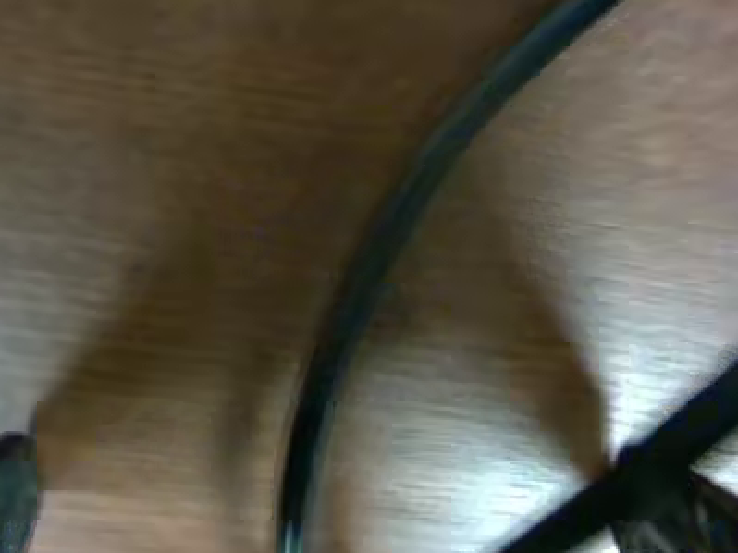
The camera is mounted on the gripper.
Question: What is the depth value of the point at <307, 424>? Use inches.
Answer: Roughly 4.0 inches

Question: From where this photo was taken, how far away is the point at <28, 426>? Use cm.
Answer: Roughly 9.7 centimetres

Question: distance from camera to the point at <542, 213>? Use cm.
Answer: Roughly 9.5 centimetres

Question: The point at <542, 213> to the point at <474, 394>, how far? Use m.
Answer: Roughly 0.032 metres

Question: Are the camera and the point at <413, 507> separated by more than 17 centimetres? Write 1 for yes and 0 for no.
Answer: 0

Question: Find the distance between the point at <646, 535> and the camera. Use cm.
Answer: Roughly 8.9 centimetres

